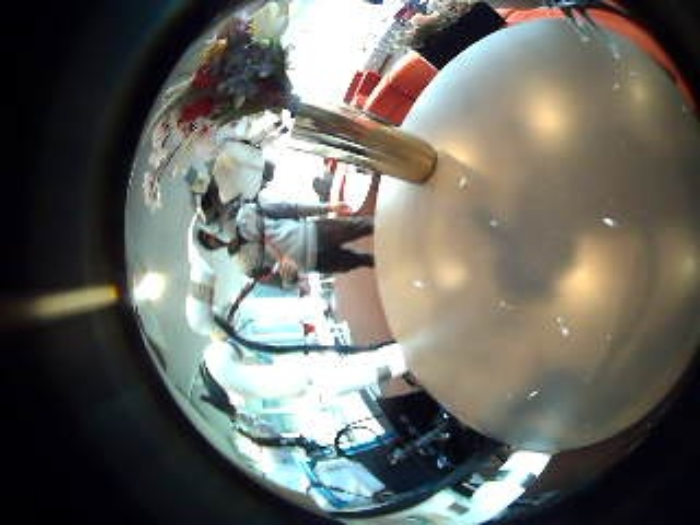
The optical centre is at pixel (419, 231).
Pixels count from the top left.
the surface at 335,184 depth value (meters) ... 2.635
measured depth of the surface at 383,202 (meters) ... 0.502
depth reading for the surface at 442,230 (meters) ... 0.310
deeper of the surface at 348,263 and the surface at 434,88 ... surface at 348,263
